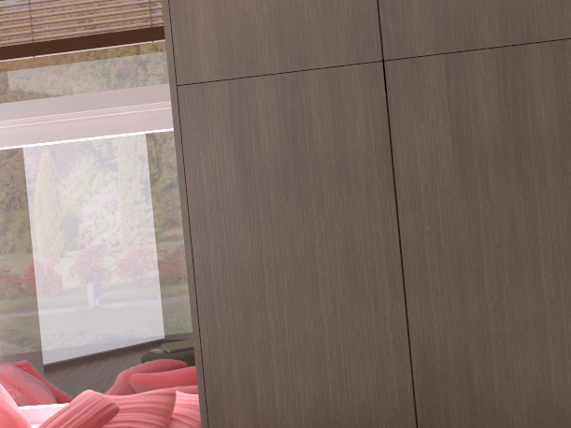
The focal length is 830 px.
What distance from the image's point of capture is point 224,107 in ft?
8.95

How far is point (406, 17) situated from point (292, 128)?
0.50m

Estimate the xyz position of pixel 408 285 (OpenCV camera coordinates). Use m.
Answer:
(0.39, 0.23, 2.64)

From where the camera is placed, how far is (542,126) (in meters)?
2.59

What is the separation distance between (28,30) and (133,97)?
548 mm

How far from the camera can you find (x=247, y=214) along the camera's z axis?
2708 mm

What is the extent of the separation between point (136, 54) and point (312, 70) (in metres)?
1.06

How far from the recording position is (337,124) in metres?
2.68

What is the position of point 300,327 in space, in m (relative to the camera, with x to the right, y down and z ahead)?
(0.05, 0.37, 2.68)

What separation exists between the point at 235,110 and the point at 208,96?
0.10m

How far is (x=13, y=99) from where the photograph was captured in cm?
352

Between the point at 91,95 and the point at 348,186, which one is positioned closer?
the point at 348,186

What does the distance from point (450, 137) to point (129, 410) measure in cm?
154

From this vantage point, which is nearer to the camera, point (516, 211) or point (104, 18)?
point (516, 211)

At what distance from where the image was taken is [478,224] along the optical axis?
2.61 metres

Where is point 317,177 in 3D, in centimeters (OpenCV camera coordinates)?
(10, -12, 268)

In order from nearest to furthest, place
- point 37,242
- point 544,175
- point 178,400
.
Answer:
point 544,175, point 178,400, point 37,242

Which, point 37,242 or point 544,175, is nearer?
point 544,175

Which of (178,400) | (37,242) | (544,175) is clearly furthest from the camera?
(37,242)

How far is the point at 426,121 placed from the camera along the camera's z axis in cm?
264

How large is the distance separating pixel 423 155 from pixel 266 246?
58cm

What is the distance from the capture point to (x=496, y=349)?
102 inches

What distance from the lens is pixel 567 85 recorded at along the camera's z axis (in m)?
2.59
